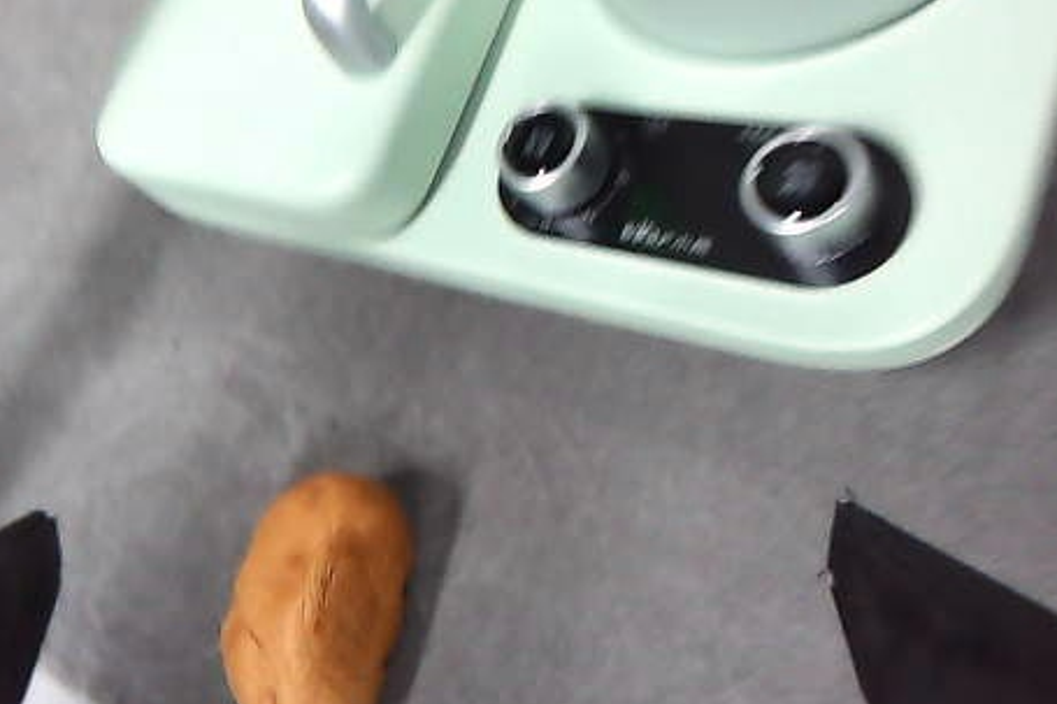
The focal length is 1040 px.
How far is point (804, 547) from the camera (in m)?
0.319
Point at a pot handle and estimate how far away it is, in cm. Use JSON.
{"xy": [344, 22], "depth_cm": 35.2}
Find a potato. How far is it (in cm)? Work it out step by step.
Position in the image: (314, 619)
Edge pixels: (232, 589), (398, 633)
Apparent size = sqrt((398 - 232)**2 + (633 - 589)**2) = 172 px
True size ~ 6.0 cm
Distance = focal length * true size / apparent size = 1040 * 6.0 / 172 = 36.3 cm
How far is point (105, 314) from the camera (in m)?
0.534
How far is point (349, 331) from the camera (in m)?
0.446
